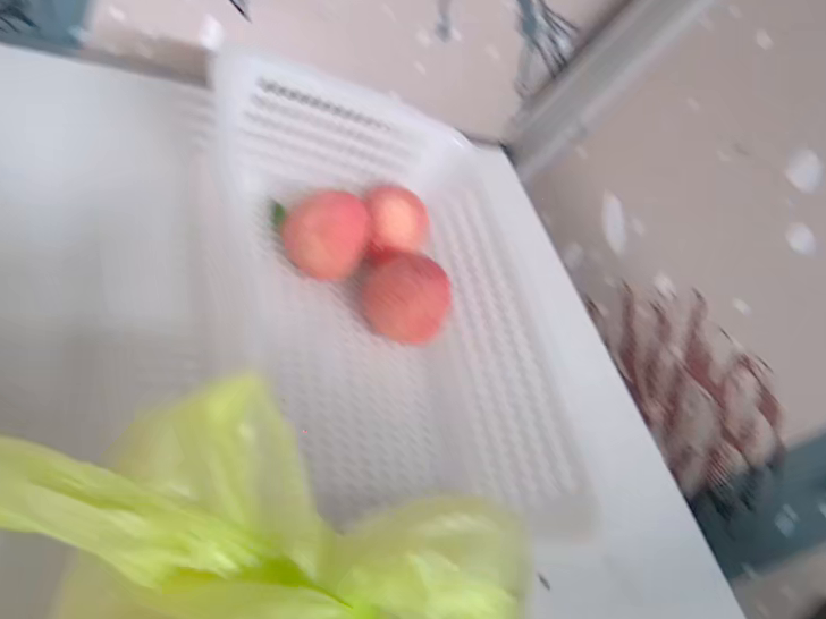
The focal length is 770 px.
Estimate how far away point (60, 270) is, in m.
0.494
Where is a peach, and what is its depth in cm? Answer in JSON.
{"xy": [403, 288], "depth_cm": 58.3}
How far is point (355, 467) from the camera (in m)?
0.534
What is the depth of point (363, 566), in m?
0.211
